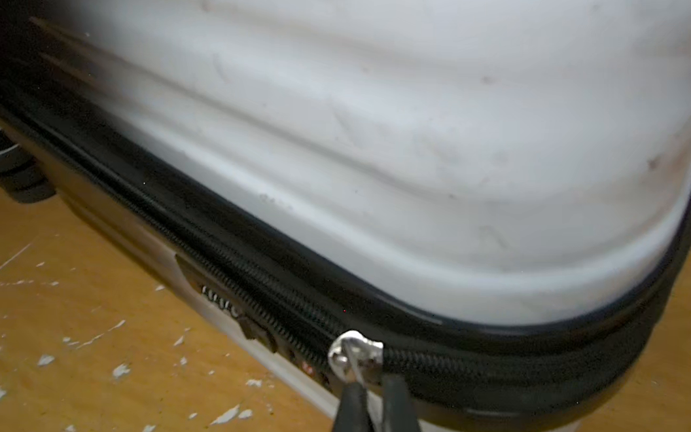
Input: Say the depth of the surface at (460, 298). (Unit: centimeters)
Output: 10.7 centimeters.
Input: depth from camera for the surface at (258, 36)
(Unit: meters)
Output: 0.094 meters.
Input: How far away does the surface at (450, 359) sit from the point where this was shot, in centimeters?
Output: 11.1 centimeters.
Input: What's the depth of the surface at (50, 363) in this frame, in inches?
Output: 11.1 inches.
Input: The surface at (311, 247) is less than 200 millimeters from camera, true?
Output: Yes.
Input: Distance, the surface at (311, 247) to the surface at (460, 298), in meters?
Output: 0.042 meters.
